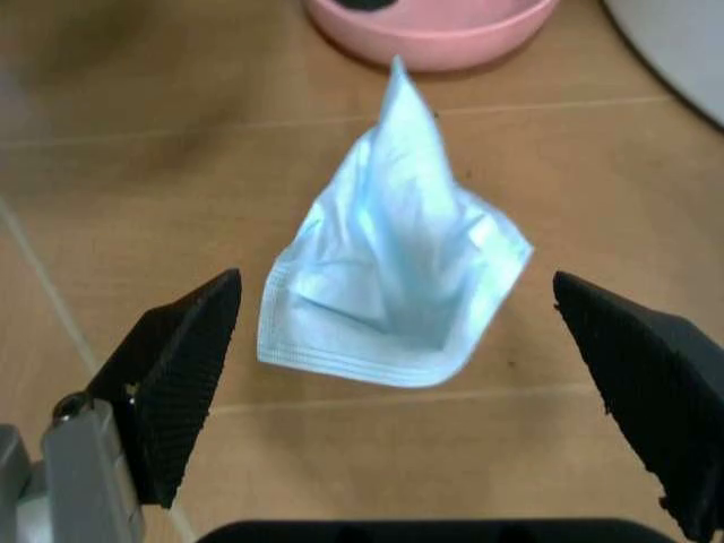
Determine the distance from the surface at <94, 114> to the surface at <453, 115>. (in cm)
23.1 centimetres.
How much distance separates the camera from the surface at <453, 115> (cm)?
22.0 centimetres.
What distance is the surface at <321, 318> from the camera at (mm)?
164 millimetres.
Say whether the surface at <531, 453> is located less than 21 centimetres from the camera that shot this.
Yes.
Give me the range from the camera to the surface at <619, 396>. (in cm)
9.1 centimetres.
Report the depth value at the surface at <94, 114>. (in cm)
23.7 centimetres.
